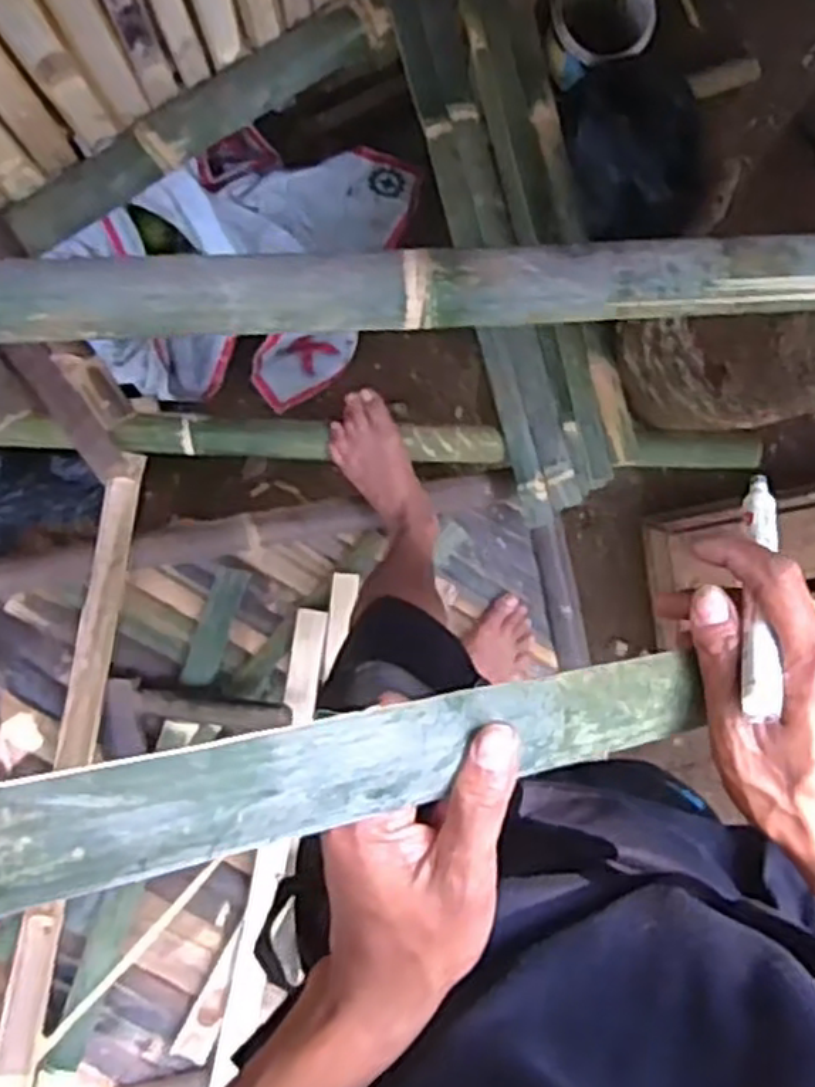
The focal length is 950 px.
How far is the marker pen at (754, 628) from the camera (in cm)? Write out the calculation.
Edges: (762, 473), (762, 723)
Physical span parallel to the image plane ≈ 11.0 cm
Span in the image = 723 − 473 = 250 px
Depth = focal length × physical span ÷ span in the image = 950 × 11.0 ÷ 250 = 41.8 cm
